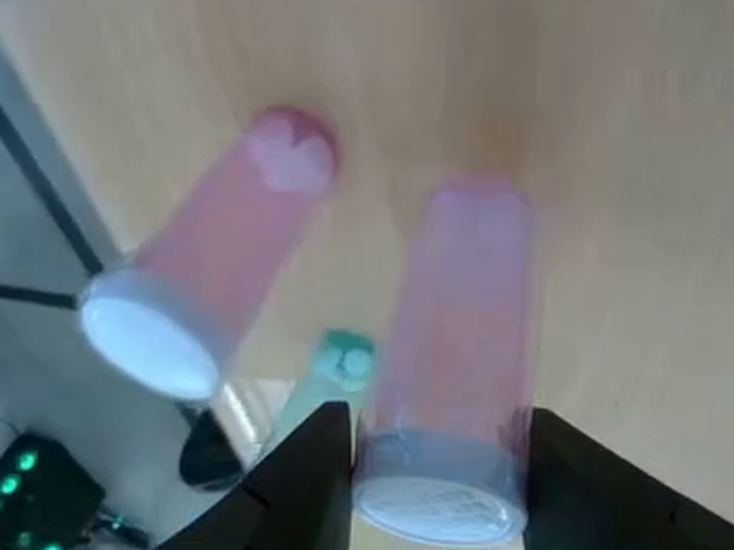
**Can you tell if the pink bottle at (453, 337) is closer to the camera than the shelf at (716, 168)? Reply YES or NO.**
YES.

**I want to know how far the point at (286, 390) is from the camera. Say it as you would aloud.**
Twenty-four centimetres.

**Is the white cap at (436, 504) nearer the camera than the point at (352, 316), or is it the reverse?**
The white cap at (436, 504).

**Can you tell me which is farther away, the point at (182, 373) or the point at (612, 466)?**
The point at (182, 373).

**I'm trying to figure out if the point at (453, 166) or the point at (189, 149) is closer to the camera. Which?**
The point at (453, 166).

